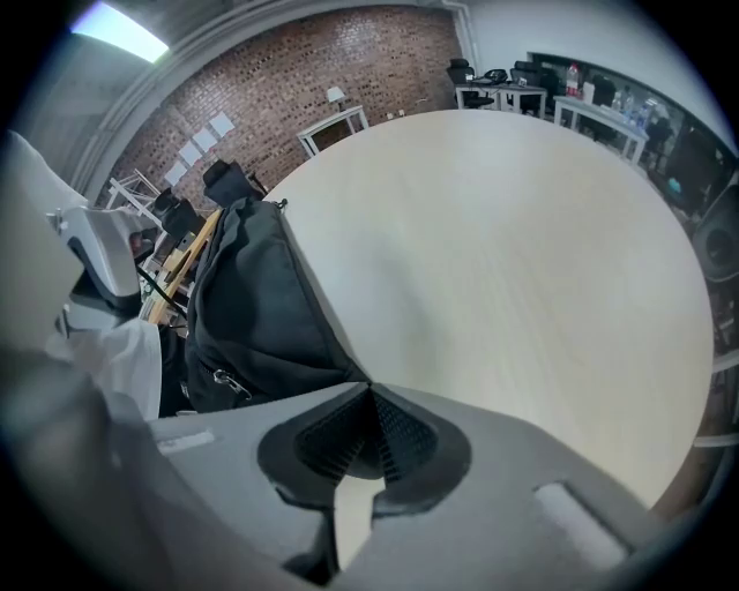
lens-to-point column 239, row 156 distance: 1.7 metres
